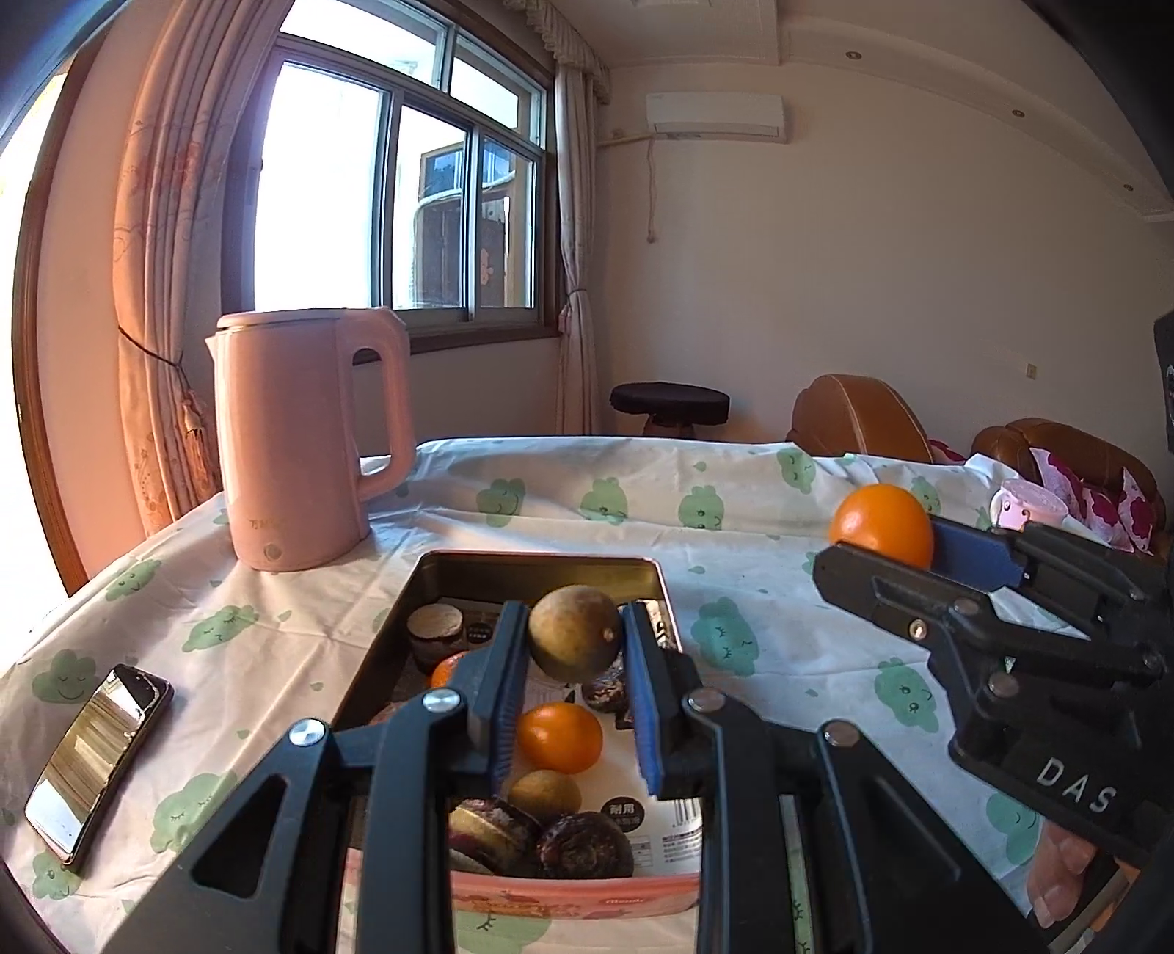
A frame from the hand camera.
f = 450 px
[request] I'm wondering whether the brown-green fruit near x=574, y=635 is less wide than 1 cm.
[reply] nope
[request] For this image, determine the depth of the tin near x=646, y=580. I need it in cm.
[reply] 27.7
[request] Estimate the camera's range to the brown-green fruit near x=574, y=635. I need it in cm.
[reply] 10.2
